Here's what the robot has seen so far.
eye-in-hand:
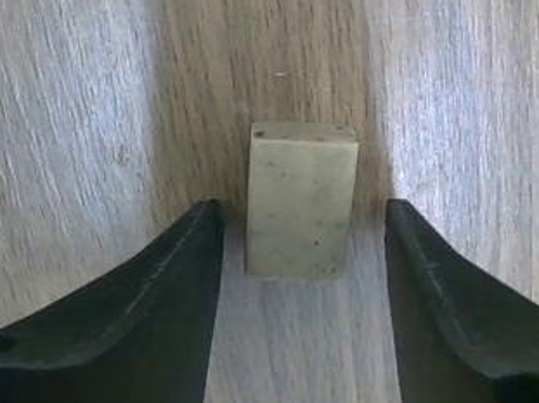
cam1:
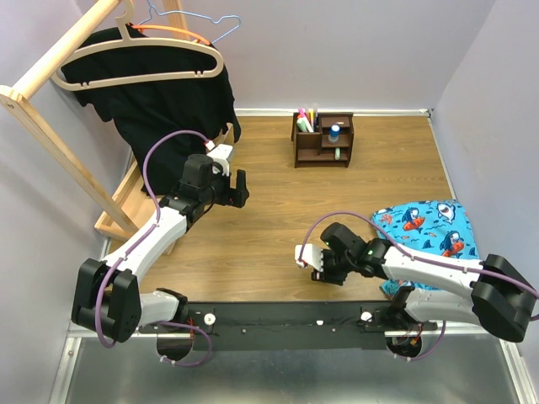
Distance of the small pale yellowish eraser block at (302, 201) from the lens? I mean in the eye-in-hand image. around 14.1 cm
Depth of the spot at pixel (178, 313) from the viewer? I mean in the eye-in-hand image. around 10.5 cm
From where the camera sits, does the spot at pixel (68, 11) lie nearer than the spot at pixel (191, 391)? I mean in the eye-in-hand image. no
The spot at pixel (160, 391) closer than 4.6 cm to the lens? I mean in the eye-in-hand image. no
